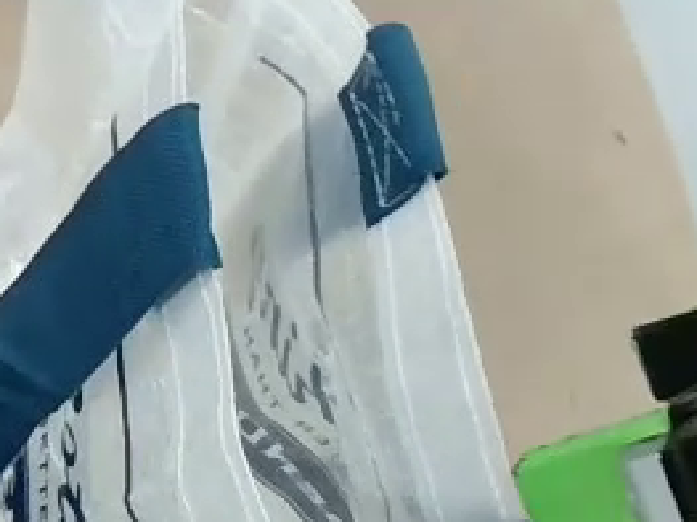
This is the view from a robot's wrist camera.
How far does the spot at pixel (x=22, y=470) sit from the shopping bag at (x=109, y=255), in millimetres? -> 105
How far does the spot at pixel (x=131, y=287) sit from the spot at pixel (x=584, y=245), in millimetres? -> 532
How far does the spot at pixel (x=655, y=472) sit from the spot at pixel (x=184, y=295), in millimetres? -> 102
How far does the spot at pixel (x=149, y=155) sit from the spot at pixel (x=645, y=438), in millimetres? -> 118
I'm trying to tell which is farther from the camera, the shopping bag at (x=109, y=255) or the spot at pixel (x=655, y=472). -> shopping bag at (x=109, y=255)
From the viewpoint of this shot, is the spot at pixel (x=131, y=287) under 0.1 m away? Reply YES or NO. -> NO
